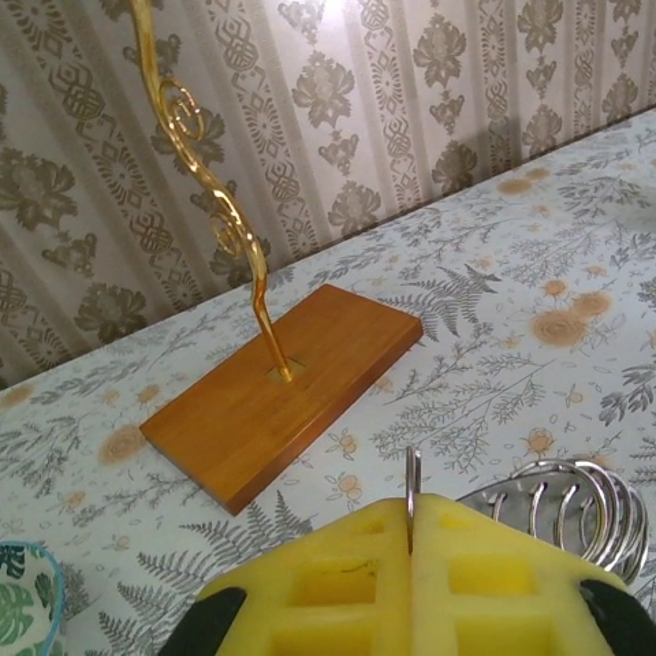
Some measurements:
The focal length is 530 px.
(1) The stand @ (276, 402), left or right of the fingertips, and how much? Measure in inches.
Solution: left by 3.9 in
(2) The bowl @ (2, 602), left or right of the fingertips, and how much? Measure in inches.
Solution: left by 9.4 in
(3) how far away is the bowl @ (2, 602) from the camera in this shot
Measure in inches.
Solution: 12.3 in
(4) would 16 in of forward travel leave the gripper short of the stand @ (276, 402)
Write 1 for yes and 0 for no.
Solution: 0
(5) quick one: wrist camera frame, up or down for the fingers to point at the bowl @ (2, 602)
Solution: down
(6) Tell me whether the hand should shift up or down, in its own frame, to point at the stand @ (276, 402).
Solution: down
